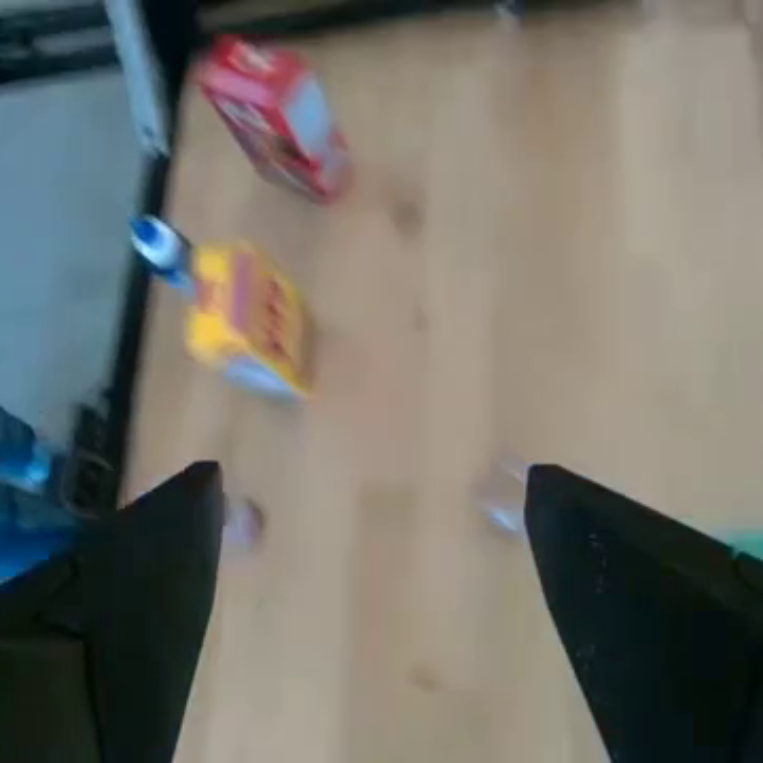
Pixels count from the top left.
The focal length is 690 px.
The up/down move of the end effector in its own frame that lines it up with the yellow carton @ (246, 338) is 6.9 centimeters down.
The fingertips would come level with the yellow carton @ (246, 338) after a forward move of 30.3 centimeters.
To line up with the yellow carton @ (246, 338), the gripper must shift left.
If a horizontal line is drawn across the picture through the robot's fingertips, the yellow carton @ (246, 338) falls above it.
